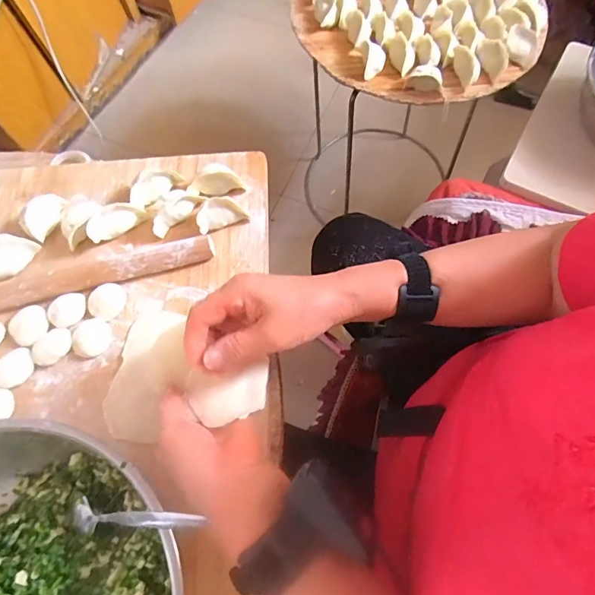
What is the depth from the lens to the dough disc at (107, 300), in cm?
44.1
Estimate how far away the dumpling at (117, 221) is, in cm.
46.5
